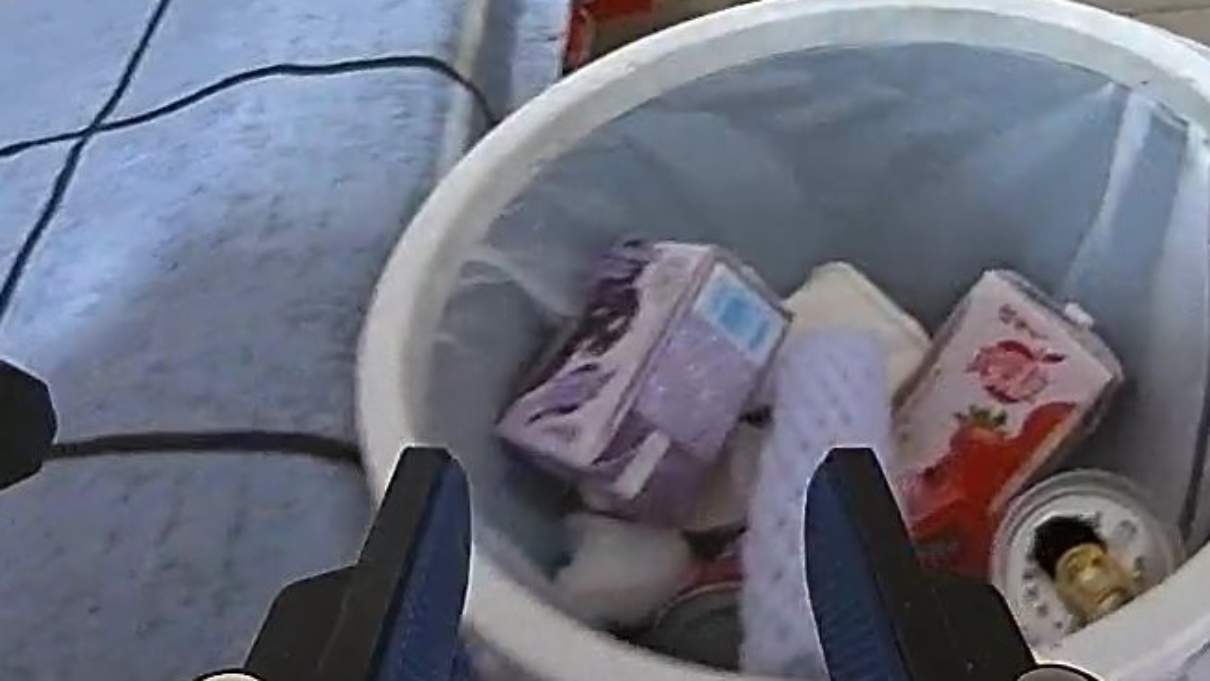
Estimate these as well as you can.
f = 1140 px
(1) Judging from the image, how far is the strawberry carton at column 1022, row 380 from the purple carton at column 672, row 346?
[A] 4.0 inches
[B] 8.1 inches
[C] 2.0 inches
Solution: A
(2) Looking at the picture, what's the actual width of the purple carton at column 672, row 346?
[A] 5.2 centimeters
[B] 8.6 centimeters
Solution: A
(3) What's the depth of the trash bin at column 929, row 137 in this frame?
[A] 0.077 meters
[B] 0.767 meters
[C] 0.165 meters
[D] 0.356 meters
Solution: D
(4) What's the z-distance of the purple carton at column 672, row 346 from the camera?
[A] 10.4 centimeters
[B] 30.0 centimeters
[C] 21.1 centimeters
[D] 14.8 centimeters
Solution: B
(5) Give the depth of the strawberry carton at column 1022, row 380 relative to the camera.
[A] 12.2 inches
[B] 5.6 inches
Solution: A
